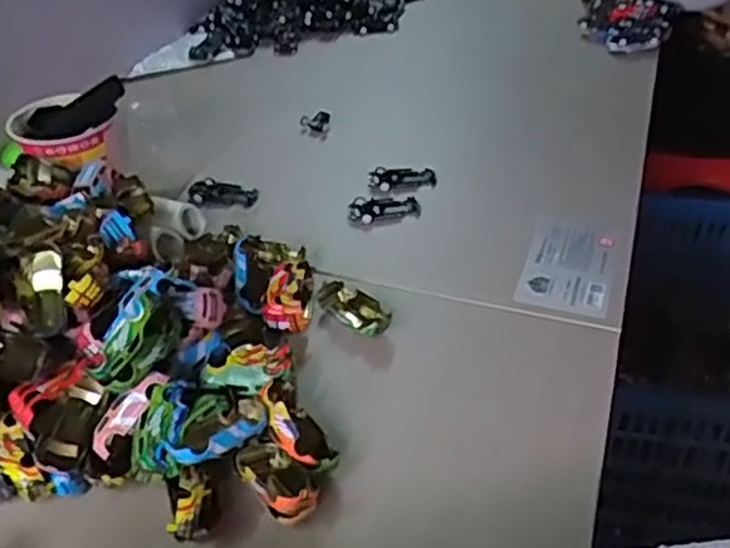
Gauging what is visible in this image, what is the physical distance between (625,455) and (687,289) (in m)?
0.291

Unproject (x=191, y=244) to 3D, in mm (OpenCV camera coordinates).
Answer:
(-143, -24, 637)

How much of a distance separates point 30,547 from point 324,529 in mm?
169

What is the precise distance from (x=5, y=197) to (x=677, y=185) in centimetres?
81.8

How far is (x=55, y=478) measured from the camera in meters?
0.454

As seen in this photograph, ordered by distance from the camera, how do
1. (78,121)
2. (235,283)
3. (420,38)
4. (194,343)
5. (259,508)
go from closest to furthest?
(259,508) → (194,343) → (235,283) → (78,121) → (420,38)

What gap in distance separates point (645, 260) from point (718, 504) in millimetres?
333

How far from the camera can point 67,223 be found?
0.554m

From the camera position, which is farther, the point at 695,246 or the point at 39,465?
the point at 695,246

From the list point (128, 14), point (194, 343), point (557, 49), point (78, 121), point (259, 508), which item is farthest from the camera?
point (128, 14)

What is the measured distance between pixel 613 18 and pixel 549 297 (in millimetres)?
341

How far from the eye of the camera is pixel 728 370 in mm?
1122

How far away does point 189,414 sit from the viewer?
18.64 inches

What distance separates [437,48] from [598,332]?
1.447 ft

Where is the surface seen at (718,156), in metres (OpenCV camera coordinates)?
(0.451, -0.150, 1.000)

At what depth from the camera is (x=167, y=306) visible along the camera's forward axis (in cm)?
50.7

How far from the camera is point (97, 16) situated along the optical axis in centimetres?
97.4

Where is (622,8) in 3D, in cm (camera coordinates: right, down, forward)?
(25.1, -25.9, 76.2)

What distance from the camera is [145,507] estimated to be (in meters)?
0.453

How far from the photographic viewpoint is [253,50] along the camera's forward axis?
87.9 cm

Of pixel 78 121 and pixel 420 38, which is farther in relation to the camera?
pixel 420 38

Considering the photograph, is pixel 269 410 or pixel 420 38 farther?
pixel 420 38

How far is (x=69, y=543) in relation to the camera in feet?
1.454
